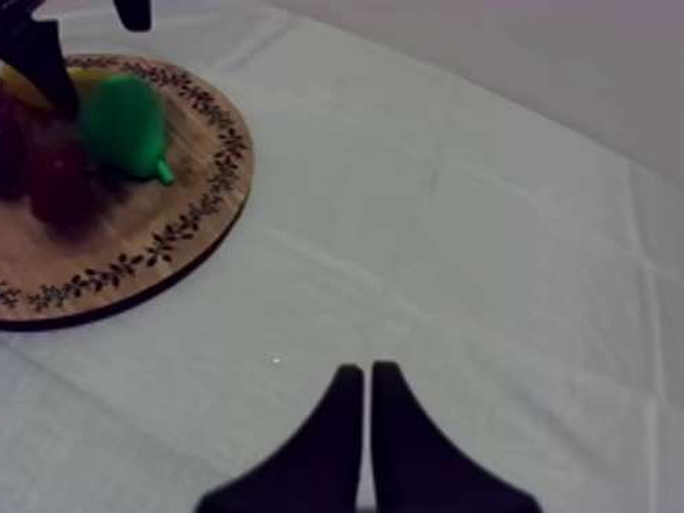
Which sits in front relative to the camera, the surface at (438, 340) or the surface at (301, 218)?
The surface at (438, 340)

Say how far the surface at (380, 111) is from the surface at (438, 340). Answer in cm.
25.7 centimetres

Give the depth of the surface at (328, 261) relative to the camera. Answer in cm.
35.3 centimetres

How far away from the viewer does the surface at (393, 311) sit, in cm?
33.5 centimetres

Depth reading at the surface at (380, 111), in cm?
49.6 centimetres

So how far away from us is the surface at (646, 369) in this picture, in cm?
34.2 centimetres

